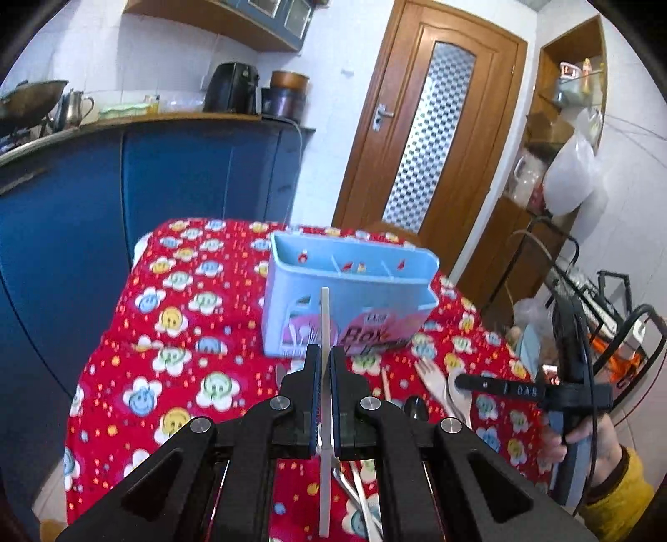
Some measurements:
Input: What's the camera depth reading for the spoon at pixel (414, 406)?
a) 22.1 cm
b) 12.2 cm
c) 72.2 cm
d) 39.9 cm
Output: a)
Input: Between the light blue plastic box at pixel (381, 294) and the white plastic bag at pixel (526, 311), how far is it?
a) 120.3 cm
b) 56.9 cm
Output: b)
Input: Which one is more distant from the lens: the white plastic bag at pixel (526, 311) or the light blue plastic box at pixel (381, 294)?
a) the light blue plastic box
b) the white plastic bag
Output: b)
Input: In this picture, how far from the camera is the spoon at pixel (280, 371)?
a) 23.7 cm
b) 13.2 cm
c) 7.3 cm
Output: a)
